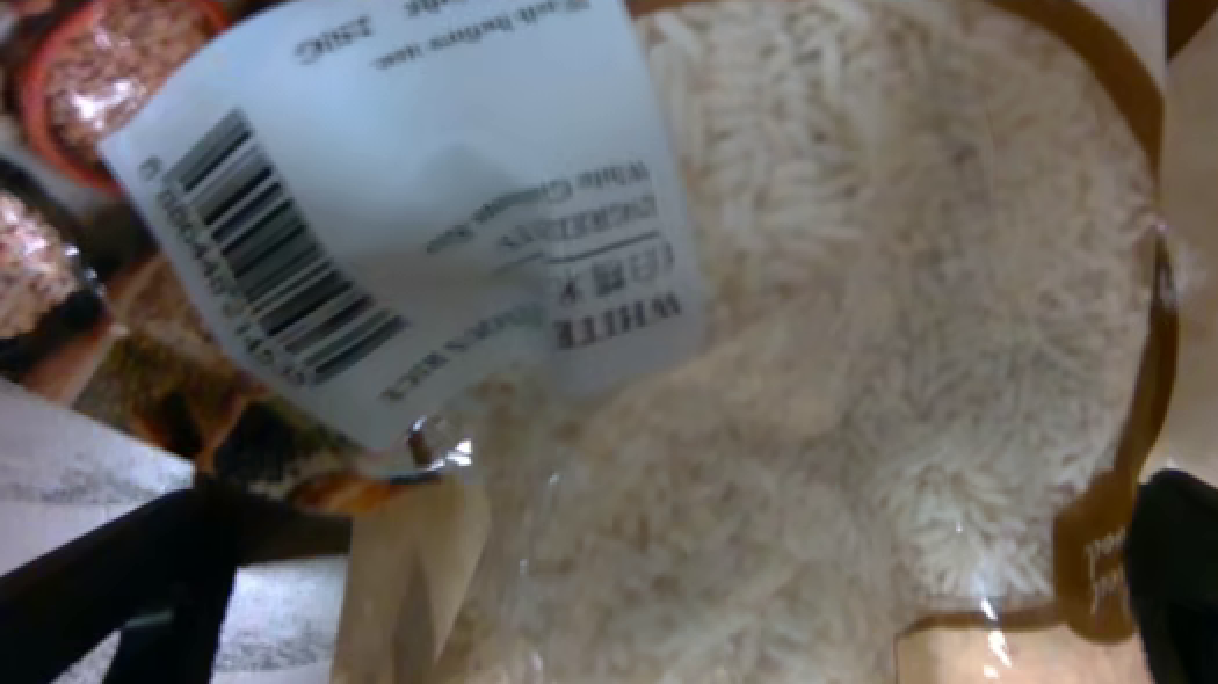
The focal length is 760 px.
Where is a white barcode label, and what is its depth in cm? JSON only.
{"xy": [411, 202], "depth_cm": 6.4}
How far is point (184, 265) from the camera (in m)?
0.066
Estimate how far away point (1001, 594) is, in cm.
9.8
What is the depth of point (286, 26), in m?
0.060
